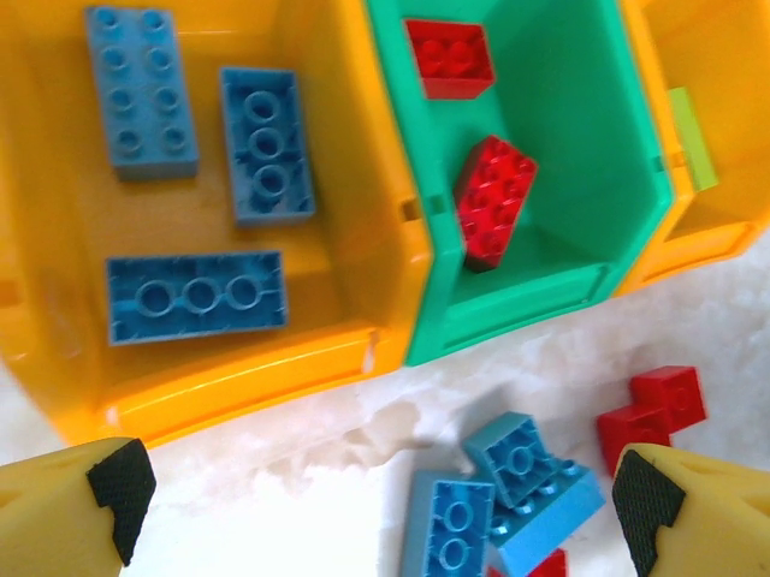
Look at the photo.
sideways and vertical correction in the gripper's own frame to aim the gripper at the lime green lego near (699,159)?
7.6 inches to the right; 0.8 inches up
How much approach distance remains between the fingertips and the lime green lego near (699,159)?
8.7 inches
